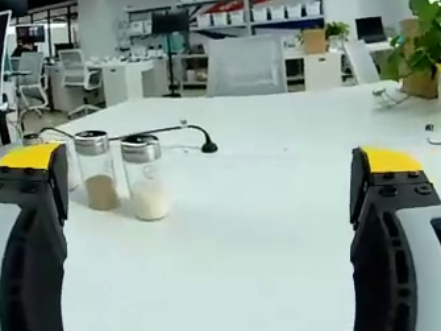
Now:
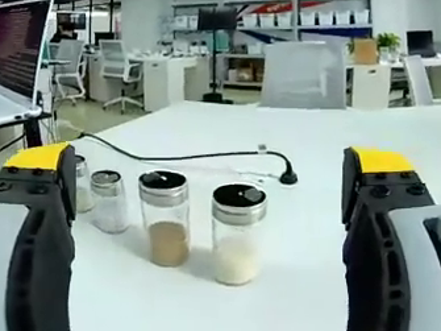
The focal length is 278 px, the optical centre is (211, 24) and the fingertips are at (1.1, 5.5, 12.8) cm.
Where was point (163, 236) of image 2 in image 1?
[99, 187]
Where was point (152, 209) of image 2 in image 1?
[84, 158]
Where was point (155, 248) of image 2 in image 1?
[93, 195]
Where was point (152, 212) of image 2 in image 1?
[86, 166]
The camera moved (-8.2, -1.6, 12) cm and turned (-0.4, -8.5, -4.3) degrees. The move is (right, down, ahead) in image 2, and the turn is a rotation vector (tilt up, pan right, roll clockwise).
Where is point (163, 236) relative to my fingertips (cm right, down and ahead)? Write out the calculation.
In image 1: (99, 187)
Lens distortion: too large to triangulate
Depth ≈ 23.7 cm
Right of the camera ≈ -5.2 cm
Down from the camera ≈ 23.5 cm
From the fingertips = (right, down, depth) - fingertips = (-5.2, 23.5, 23.7) - (1.1, 5.5, 12.8) = (-6.3, 18.0, 10.9) cm
Would the fingertips close on that exact spot? no
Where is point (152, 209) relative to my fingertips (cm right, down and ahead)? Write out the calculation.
In image 1: (84, 158)
Lens distortion: too large to triangulate
Depth ≈ 24.0 cm
Right of the camera ≈ -6.2 cm
Down from the camera ≈ 19.5 cm
From the fingertips = (right, down, depth) - fingertips = (-6.2, 19.5, 24.0) - (1.1, 5.5, 12.8) = (-7.3, 14.0, 11.2) cm
Would the fingertips close on that exact spot? no
